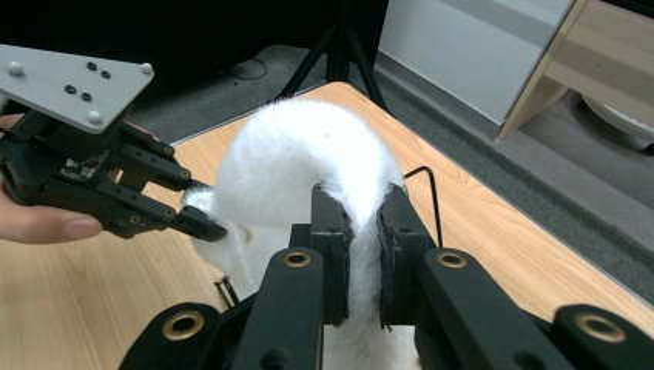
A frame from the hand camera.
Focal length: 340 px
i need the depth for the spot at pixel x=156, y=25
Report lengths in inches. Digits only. 48.9
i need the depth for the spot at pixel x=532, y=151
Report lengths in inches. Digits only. 54.2
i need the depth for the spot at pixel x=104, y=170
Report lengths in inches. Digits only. 8.4
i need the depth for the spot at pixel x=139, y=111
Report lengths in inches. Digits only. 56.0
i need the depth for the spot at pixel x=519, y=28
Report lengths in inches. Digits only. 45.3
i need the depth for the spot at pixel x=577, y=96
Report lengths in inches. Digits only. 65.1
